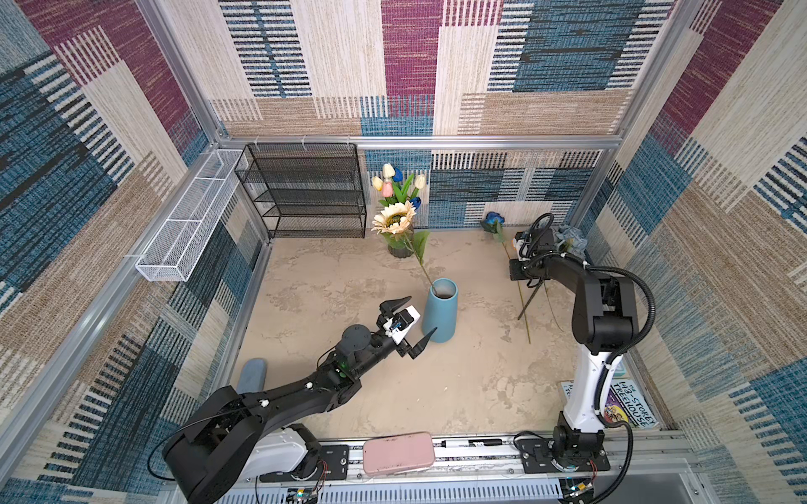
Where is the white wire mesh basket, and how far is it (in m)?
(199, 208), 1.018 m
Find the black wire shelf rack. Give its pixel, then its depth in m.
(298, 190), 1.130 m
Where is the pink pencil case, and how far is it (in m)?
(383, 455), 0.737 m
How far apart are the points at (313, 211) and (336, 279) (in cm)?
29.2
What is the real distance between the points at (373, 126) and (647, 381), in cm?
108.2
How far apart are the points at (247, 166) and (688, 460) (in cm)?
138.4
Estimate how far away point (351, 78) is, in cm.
84.0
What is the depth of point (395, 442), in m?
0.757
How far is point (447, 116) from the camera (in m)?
0.936
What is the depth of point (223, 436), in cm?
48.6
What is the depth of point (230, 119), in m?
0.914
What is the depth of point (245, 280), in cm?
112.3
